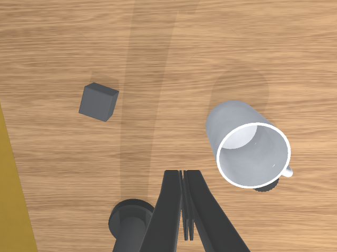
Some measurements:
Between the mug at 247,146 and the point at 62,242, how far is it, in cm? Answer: 39.4 centimetres
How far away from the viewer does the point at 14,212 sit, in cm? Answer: 120.8 centimetres
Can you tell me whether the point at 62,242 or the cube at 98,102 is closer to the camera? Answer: The cube at 98,102
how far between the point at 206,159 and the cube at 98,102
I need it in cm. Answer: 19.4 centimetres
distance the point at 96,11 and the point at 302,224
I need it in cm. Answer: 49.0 centimetres
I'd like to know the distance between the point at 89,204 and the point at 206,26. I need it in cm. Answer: 35.8 centimetres
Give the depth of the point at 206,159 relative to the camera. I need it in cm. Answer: 39.3 centimetres
